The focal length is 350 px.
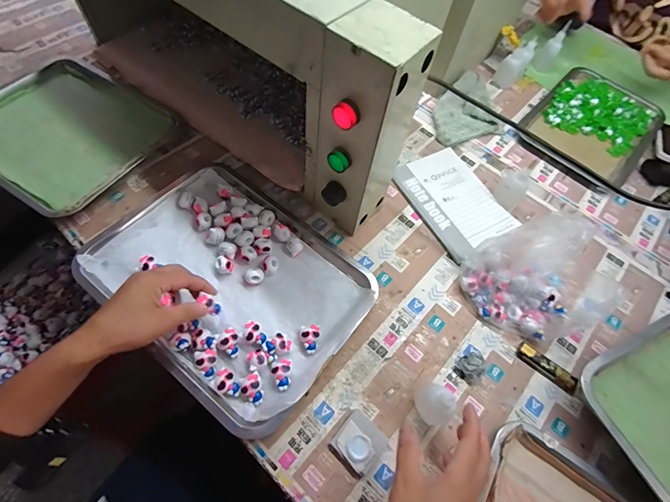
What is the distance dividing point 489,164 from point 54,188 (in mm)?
719

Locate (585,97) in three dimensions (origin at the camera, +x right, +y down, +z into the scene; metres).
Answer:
(0.502, -0.308, 0.703)

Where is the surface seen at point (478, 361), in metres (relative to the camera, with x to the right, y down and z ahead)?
(0.185, 0.142, 0.452)

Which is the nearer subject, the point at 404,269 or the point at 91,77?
the point at 404,269

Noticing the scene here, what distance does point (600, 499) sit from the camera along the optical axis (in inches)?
15.52

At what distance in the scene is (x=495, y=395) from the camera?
1.487ft

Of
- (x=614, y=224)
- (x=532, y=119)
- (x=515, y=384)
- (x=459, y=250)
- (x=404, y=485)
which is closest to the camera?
(x=404, y=485)

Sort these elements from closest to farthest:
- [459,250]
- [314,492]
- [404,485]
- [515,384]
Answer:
1. [404,485]
2. [314,492]
3. [515,384]
4. [459,250]

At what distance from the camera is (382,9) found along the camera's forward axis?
342 millimetres

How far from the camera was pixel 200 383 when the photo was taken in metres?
0.41

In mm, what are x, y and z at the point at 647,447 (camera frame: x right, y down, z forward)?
(379, 238, 425)

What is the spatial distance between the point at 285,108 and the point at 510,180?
15.75 inches

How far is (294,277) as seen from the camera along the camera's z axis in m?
0.50

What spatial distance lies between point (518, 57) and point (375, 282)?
0.57m

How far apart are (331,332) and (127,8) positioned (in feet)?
2.32

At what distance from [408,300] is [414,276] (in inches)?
1.59

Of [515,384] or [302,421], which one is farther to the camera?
[515,384]

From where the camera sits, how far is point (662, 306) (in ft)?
1.73

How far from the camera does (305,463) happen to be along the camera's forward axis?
0.39 metres

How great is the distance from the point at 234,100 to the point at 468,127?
0.44 meters

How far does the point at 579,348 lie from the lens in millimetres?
490

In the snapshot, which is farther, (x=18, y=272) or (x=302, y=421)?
(x=18, y=272)

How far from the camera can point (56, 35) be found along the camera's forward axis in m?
0.71
